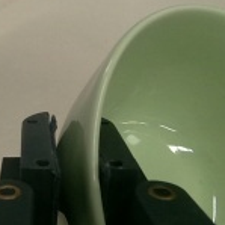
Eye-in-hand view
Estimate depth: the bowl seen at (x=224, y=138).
151 mm

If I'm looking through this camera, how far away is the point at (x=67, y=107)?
176 mm

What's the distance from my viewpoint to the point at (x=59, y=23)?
199 mm

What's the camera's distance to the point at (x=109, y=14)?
220 mm

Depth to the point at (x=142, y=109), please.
150 mm

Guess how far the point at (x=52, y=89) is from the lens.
177 mm

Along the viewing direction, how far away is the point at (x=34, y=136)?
88 mm

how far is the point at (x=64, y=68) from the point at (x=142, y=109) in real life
59 mm

